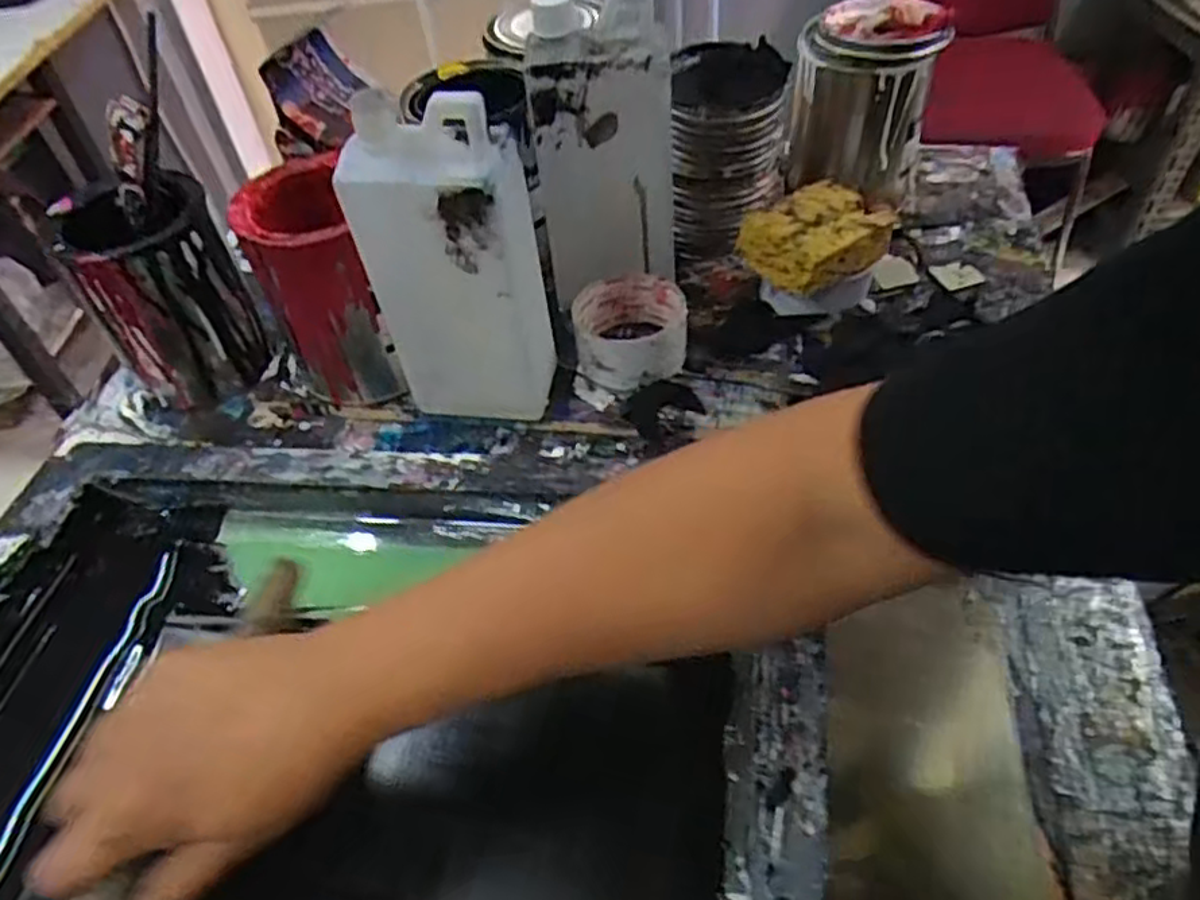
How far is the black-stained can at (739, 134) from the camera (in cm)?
66.3
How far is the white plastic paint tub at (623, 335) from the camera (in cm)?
59.9
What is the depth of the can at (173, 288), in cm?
61.3
